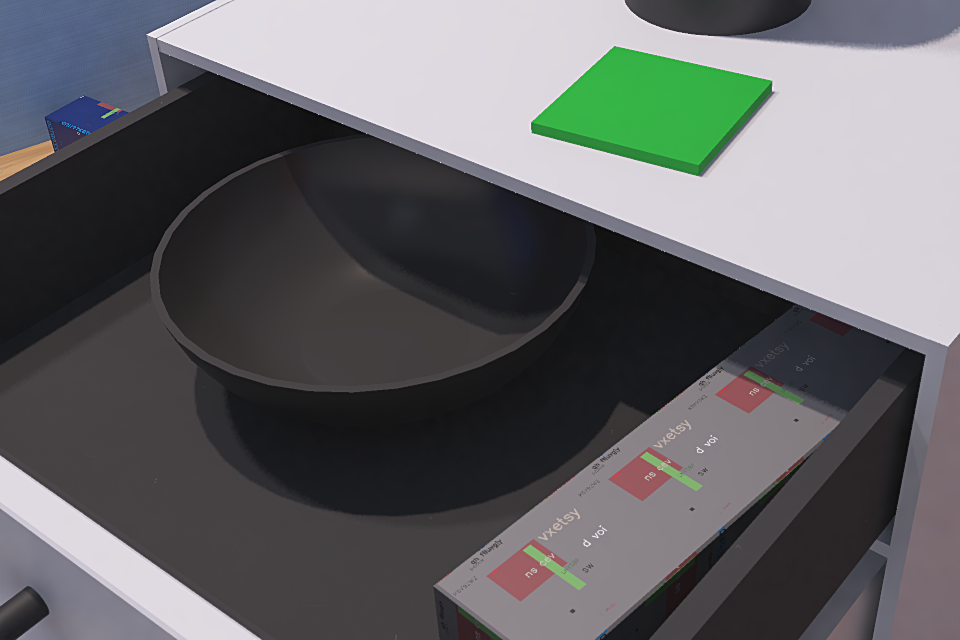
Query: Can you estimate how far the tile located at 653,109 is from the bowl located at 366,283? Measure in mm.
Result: 138 millimeters
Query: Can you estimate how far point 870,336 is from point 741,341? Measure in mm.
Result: 66 millimeters
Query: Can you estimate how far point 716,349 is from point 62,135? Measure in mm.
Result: 777 millimeters
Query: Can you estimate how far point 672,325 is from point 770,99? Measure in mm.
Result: 92 millimeters
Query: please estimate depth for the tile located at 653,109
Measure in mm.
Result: 478 millimeters
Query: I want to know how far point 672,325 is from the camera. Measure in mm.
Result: 518 millimeters
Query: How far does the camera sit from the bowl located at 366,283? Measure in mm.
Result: 543 millimeters
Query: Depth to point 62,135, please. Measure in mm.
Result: 1130 millimeters
